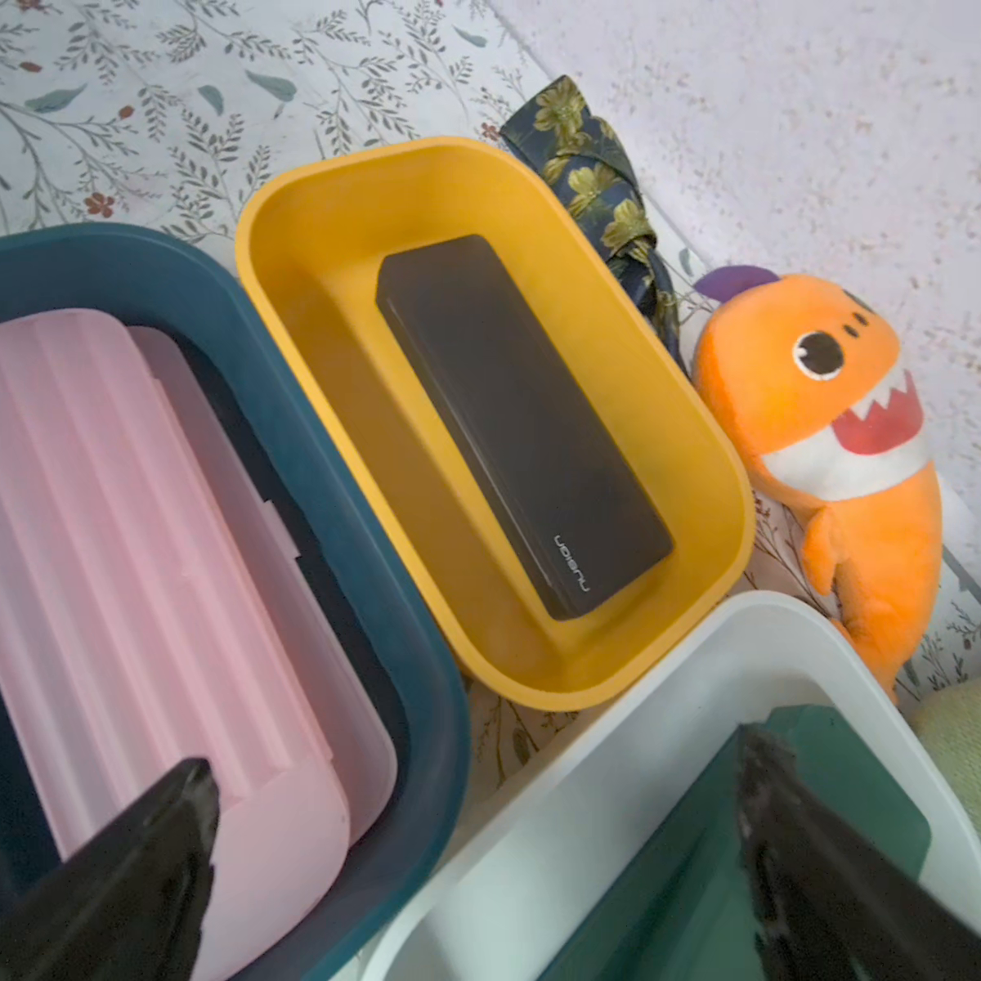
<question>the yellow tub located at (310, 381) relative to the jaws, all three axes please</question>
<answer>Left 0.065 meters / up 0.026 meters / forward 0.139 meters</answer>
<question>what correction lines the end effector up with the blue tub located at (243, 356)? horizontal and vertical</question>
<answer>Left 0.097 meters / up 0.030 meters</answer>
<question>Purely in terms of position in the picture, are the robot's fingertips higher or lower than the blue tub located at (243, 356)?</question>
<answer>Lower</answer>
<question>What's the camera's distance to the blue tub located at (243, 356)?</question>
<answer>0.224 meters</answer>
